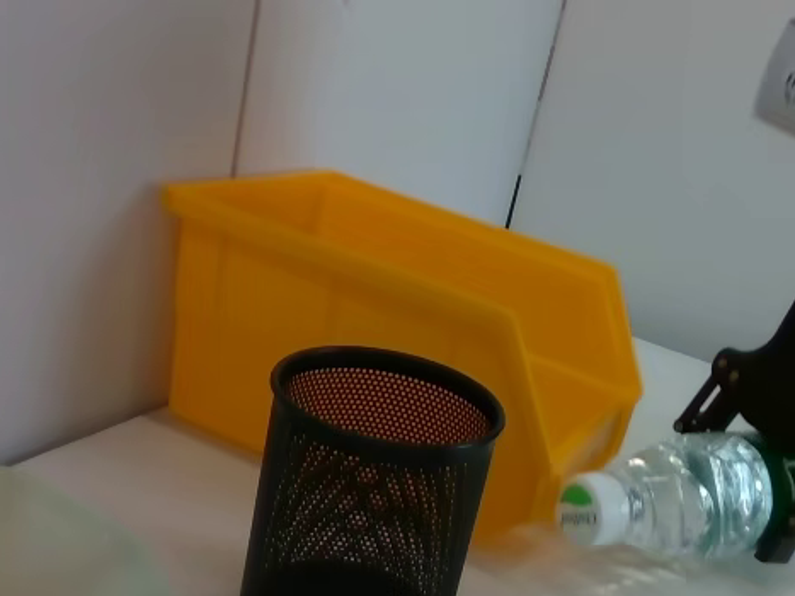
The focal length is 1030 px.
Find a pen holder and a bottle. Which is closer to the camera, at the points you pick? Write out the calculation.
Pen holder: at (380, 443), depth ~ 32.3 cm
Bottle: at (690, 498), depth ~ 47.6 cm
Comparison: 32.3 < 47.6
Closer to the camera: pen holder
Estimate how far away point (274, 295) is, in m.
0.474
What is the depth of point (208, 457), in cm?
50.7
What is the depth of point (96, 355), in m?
0.489
